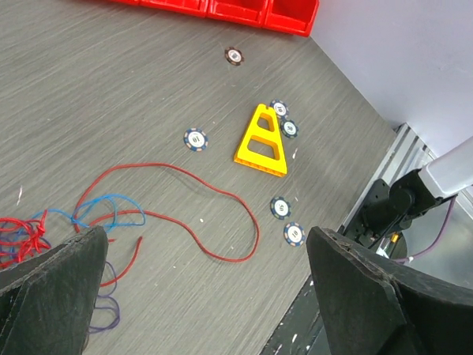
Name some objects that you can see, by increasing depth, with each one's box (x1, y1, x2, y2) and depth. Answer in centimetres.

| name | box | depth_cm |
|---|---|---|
| blue string | [32, 194, 146, 233] | 44.6 |
| poker chip | [184, 128, 208, 152] | 55.0 |
| poker chip | [283, 222, 306, 247] | 56.9 |
| poker chip | [270, 197, 291, 220] | 57.6 |
| yellow plastic triangle | [234, 104, 287, 177] | 58.4 |
| poker chip | [280, 120, 298, 138] | 64.7 |
| poker chip | [224, 47, 245, 66] | 64.9 |
| poker chip | [270, 100, 289, 119] | 65.4 |

